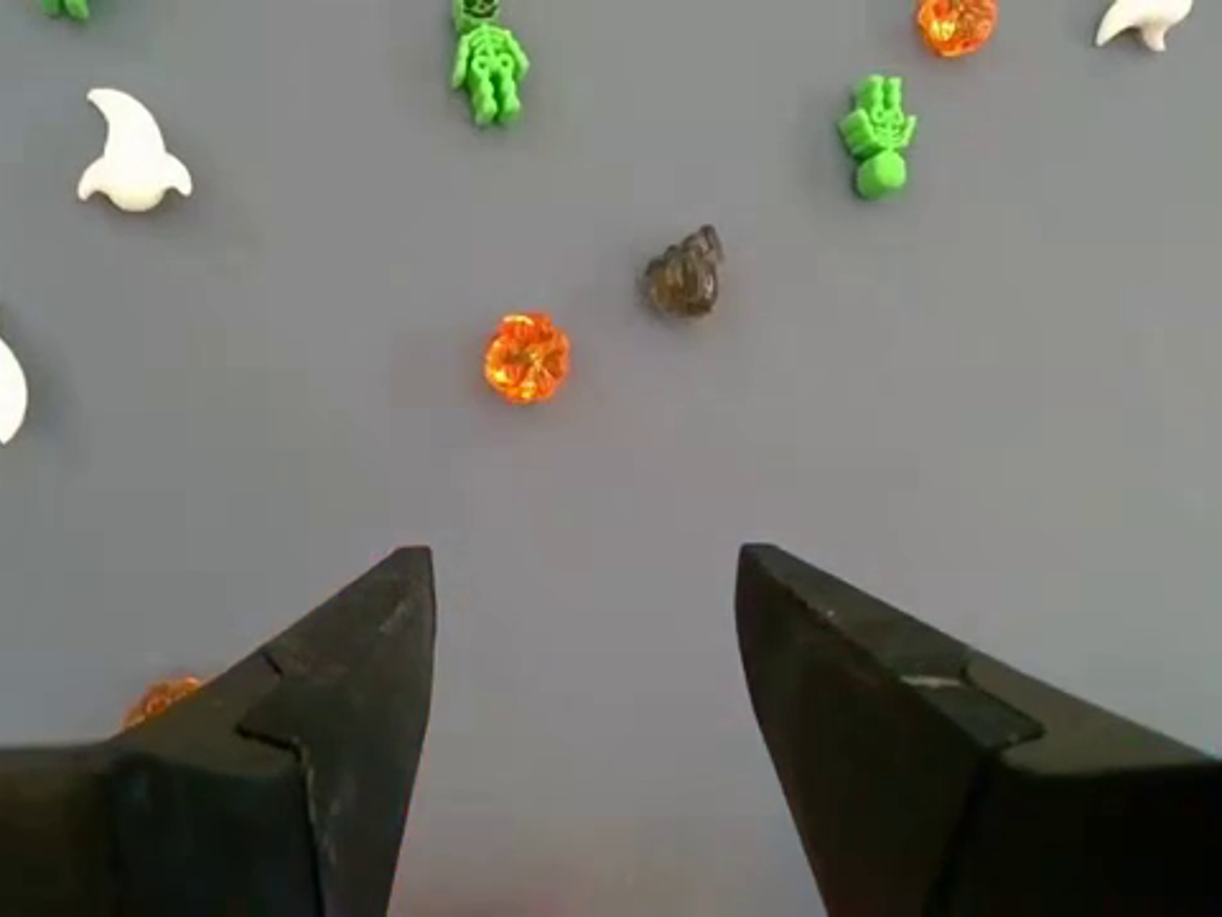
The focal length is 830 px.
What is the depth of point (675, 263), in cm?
22.2
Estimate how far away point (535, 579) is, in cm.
22.2
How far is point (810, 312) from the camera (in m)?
0.247
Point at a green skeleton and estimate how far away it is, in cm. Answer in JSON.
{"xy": [492, 62], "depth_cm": 21.3}
